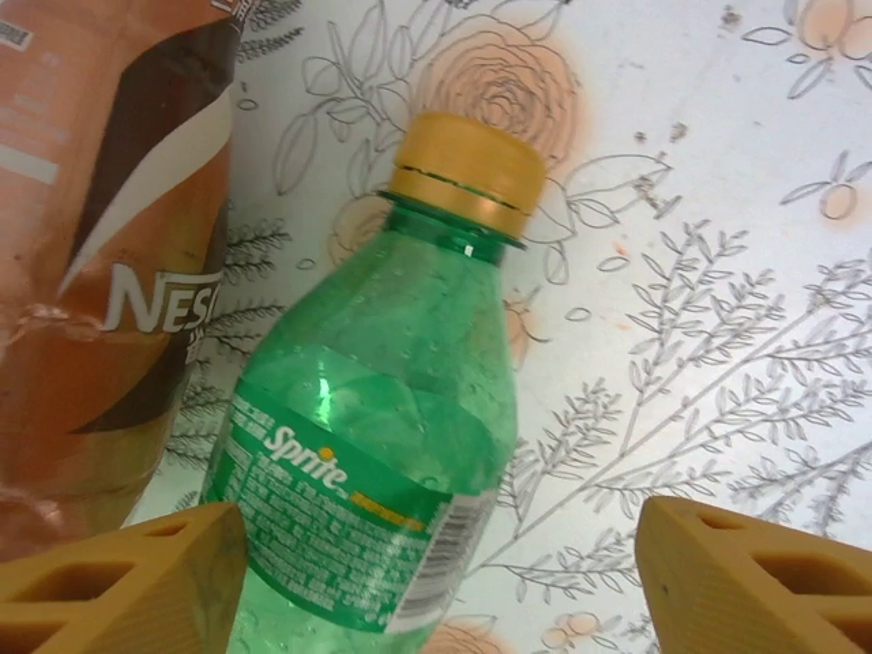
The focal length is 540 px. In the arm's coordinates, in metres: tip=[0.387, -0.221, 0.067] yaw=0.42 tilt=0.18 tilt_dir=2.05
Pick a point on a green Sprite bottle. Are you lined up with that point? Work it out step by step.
Green Sprite bottle: at (382, 436)
Where the gripper would land: (441, 522)
Offset right in the picture ≈ -0.009 m
Offset up in the picture ≈ 0.017 m
Picture right, in the arm's axes = (cos(yaw), sin(yaw)) = (cos(0.42), sin(0.42)) = (0.913, 0.408)
Picture up, in the arm's axes = (-sin(yaw), cos(yaw)) = (-0.408, 0.913)
Move = offset right · picture right + offset up · picture up = -0.009 · (0.913, 0.408) + 0.017 · (-0.408, 0.913) = (-0.015, 0.012) m
New position = tip + move = (0.387, -0.221) + (-0.015, 0.012) = (0.372, -0.209) m
Distance to move = √((-0.015)² + 0.012²) = 0.019 m
Lined up (within 0.02 m)? 0.019 < 0.02, so yes
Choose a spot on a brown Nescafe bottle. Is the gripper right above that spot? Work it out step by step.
Brown Nescafe bottle: at (109, 273)
Where the gripper would land: (441, 522)
Offset right in the picture ≈ -0.058 m
Offset up in the picture ≈ 0.044 m
Picture right, in the arm's axes = (cos(yaw), sin(yaw)) = (cos(0.42), sin(0.42)) = (0.913, 0.408)
Picture up, in the arm's axes = (-sin(yaw), cos(yaw)) = (-0.408, 0.913)
Move = offset right · picture right + offset up · picture up = -0.058 · (0.913, 0.408) + 0.044 · (-0.408, 0.913) = (-0.071, 0.017) m
New position = tip + move = (0.387, -0.221) + (-0.071, 0.017) = (0.316, -0.204) m
Distance to move = √((-0.071)² + 0.017²) = 0.073 m
Lined up (within 0.02 m)? 0.073 ≥ 0.02, so no
